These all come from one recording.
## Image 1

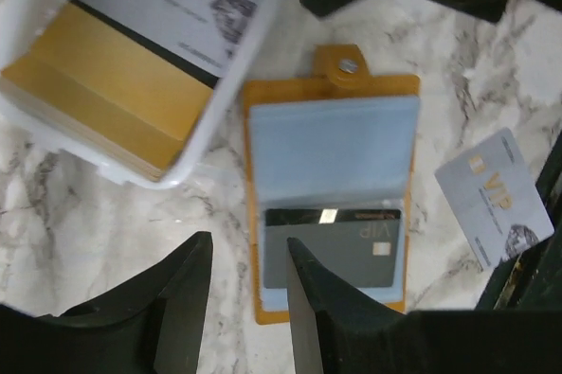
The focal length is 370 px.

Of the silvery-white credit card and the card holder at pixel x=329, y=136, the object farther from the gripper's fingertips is the silvery-white credit card.
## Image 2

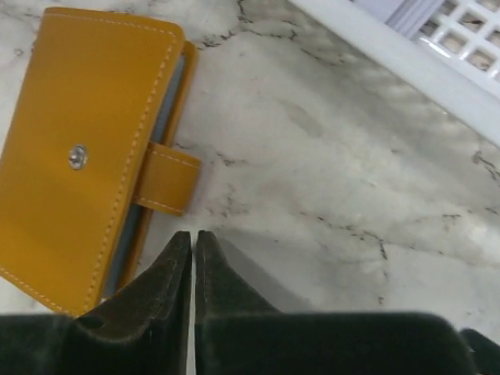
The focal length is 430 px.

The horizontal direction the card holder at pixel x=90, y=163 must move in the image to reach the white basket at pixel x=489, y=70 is right.
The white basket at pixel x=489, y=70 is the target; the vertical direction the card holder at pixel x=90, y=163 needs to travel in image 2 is up.
